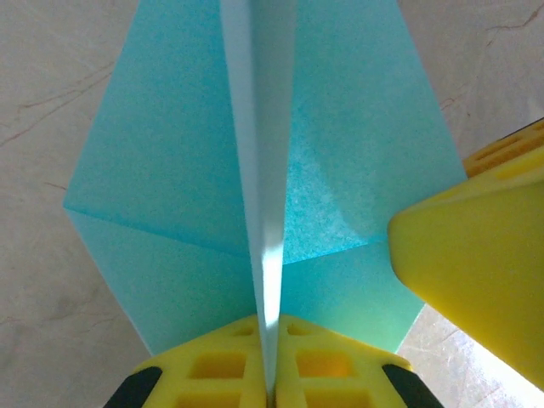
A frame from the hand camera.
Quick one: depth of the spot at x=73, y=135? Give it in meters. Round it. 0.08
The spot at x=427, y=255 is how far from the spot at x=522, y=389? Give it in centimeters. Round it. 14
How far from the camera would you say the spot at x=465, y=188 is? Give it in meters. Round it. 0.06
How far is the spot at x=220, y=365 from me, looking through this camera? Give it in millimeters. 71
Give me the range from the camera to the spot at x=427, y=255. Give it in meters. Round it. 0.06
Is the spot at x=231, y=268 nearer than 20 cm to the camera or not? yes
